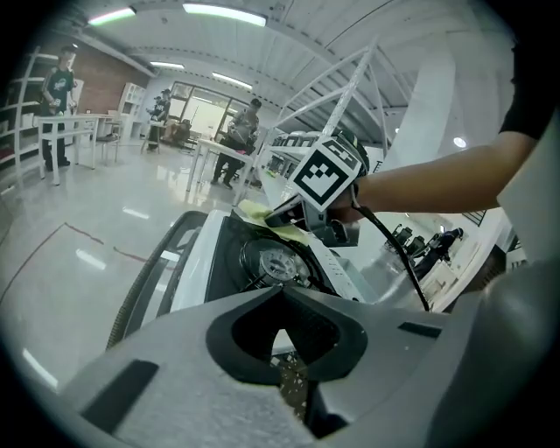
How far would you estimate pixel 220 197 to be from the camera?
6.656 feet

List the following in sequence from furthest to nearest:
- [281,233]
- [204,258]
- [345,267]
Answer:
[345,267] → [281,233] → [204,258]

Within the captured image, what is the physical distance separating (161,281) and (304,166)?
30.2cm

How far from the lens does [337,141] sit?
0.688m

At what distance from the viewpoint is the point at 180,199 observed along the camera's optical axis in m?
1.464

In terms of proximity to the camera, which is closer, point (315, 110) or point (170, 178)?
point (315, 110)

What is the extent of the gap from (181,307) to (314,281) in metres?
0.187

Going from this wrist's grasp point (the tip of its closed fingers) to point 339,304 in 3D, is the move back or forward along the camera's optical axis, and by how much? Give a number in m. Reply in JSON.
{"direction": "back", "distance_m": 0.038}

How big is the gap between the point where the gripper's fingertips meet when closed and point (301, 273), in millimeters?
129

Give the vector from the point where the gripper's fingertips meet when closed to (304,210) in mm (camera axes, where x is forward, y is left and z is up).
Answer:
(73, -28, 69)

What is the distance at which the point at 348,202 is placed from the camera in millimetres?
180

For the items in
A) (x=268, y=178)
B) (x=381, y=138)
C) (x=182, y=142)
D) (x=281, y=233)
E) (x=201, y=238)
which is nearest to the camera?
(x=201, y=238)

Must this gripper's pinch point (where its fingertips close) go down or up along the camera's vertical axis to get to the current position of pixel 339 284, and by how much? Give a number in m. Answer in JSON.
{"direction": "down", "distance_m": 0.077}

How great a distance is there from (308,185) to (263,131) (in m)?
5.122

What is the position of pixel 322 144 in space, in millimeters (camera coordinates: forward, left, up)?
(142, -52, 93)

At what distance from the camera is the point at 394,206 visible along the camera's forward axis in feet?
0.527

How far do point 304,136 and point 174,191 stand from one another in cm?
180.8

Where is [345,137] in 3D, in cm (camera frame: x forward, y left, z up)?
(66.0, -39.3, 50.0)

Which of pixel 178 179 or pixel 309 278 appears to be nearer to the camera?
pixel 309 278

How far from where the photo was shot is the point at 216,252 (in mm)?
179

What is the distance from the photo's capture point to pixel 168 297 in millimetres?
157

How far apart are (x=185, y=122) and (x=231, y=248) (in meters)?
5.576

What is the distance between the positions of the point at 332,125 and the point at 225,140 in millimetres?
2157

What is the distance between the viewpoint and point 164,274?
19.0 cm

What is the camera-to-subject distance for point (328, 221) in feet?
0.610

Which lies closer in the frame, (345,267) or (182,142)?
(345,267)

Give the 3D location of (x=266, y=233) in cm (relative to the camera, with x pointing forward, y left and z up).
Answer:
(28.8, 2.8, -2.6)
